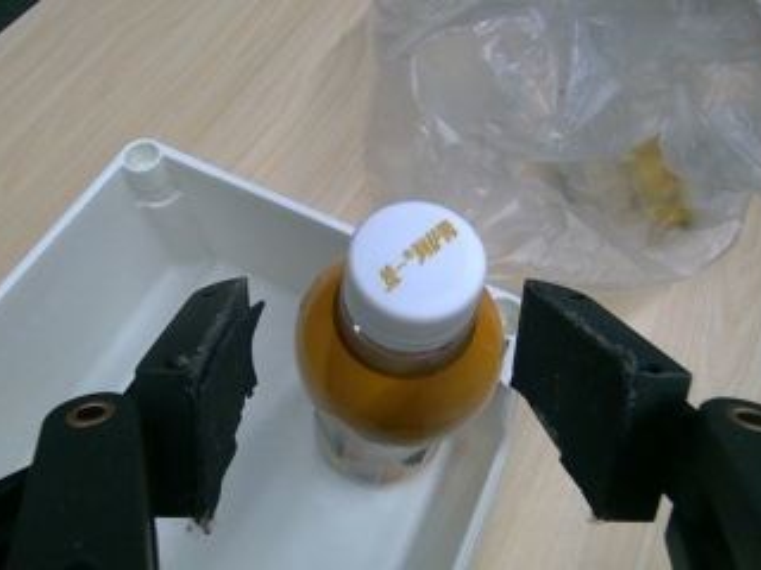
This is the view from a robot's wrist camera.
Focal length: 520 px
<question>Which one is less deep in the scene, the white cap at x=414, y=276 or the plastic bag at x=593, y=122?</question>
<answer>the white cap</answer>
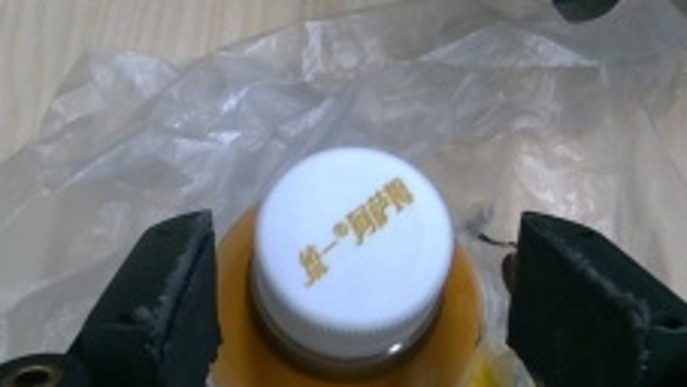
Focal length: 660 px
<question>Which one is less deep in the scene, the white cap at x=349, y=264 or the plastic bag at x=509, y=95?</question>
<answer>the white cap</answer>
